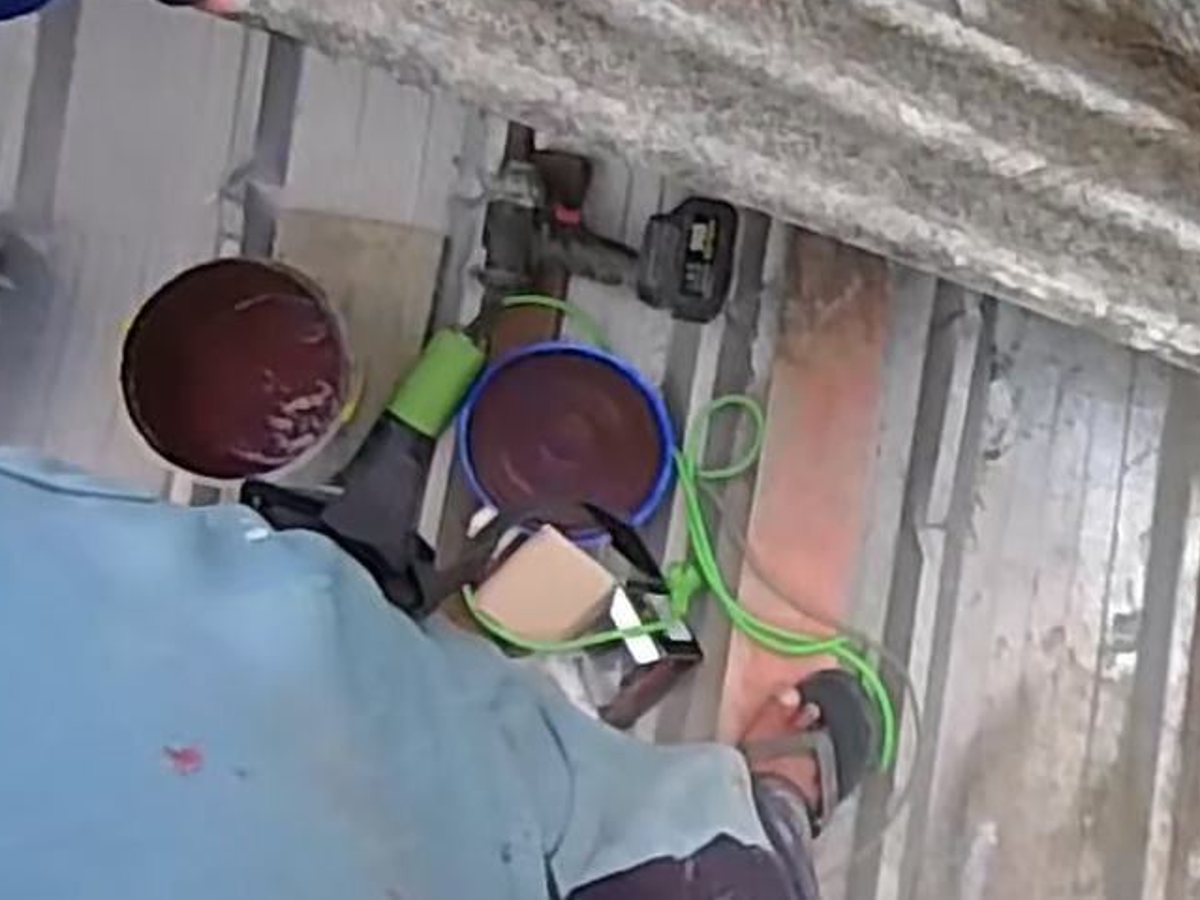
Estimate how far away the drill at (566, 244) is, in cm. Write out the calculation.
Endpoints: (488, 210), (735, 257)
Actual size ≈ 25.6 cm
Apparent size = √((735 − 488)² + (257 − 210)²) = 251 px
Focal length ≈ 1380 px
Depth = focal length × actual size ÷ apparent size = 1380 × 25.6 ÷ 251 = 140.7 cm
